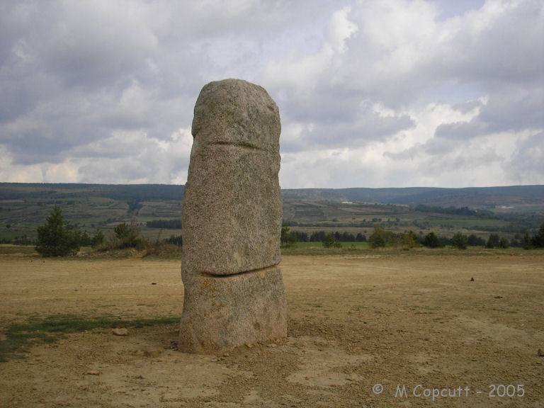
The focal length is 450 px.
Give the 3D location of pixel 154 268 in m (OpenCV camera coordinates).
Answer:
(-5.87, 3.24, 22.38)

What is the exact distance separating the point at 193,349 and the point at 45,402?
2443mm

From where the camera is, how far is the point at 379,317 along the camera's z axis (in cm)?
1024

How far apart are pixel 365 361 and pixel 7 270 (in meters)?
20.1

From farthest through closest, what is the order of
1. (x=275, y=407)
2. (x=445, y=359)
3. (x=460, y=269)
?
1. (x=460, y=269)
2. (x=445, y=359)
3. (x=275, y=407)

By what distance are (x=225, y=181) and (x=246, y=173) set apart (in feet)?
1.51

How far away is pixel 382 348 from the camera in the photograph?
7711 millimetres

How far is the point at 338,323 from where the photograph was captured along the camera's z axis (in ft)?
31.9

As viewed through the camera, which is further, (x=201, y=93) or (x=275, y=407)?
(x=201, y=93)

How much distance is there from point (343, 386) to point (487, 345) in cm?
335

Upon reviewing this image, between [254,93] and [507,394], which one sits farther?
[254,93]

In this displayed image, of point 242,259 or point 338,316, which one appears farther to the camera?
point 338,316

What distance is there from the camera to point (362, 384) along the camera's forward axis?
19.8 ft

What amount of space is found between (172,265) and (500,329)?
58.8 ft

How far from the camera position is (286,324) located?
8.38 metres

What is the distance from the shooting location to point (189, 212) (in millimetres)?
7371

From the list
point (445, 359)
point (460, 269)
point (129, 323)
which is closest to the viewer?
point (445, 359)

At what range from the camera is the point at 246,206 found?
297 inches

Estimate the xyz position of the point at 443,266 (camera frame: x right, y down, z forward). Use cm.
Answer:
(879, 322, 2295)

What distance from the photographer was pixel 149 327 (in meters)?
9.27

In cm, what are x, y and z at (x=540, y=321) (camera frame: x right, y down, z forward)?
(567, 249, 945)

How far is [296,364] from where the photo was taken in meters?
6.85

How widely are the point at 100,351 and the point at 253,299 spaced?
263cm
